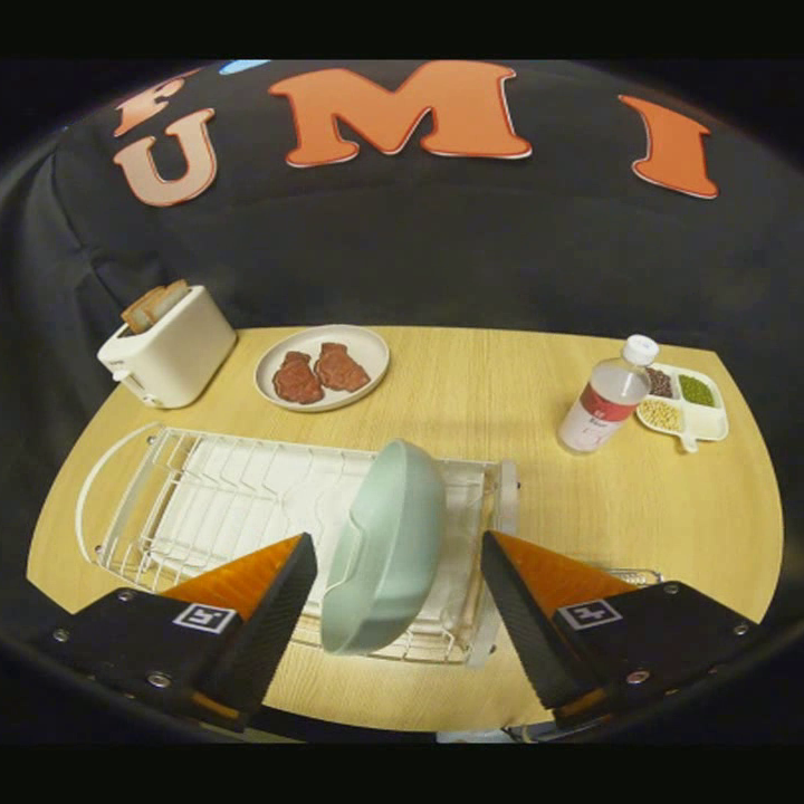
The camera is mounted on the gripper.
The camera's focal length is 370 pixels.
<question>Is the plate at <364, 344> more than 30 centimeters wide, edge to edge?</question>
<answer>No.</answer>
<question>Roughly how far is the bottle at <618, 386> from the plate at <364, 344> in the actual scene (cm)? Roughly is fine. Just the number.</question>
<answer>36</answer>
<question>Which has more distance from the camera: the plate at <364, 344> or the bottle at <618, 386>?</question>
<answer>plate</answer>
